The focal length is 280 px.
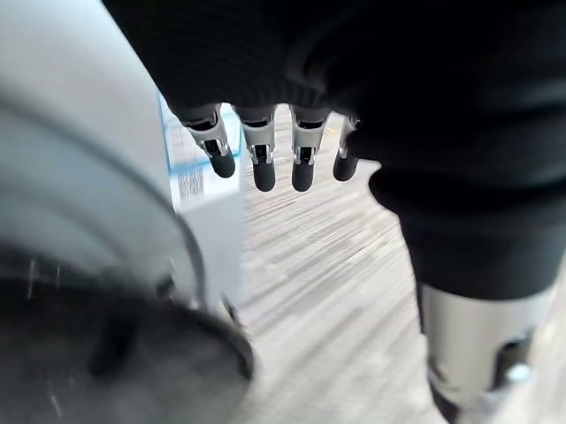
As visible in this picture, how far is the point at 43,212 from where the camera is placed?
14.7cm

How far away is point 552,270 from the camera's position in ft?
0.204

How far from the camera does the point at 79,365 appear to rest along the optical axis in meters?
0.147

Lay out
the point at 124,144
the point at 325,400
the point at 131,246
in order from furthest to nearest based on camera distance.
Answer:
the point at 325,400, the point at 131,246, the point at 124,144

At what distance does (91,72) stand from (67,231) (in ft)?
0.291

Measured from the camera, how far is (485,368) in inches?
2.89

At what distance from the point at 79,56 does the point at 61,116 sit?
28 mm

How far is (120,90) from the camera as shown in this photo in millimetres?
141

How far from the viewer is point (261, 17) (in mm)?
58

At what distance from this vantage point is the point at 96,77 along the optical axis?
0.132 m

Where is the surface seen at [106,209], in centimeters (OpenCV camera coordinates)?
(-11.1, -1.1, 16.8)

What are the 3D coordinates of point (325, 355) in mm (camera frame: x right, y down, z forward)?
(78, 274, 594)

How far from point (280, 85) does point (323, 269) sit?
70.6 cm

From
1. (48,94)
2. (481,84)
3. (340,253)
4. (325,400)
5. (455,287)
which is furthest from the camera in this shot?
(340,253)

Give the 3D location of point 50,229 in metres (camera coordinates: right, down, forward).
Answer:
(-0.133, 0.001, 0.154)

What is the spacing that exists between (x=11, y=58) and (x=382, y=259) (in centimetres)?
82.6

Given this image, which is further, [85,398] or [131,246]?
[131,246]

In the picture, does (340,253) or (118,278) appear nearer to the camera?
(118,278)

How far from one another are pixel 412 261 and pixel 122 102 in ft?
0.516

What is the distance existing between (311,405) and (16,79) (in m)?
0.592

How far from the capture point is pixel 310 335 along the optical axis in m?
0.620

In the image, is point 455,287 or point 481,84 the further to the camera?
point 455,287

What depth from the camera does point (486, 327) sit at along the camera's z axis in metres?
0.068
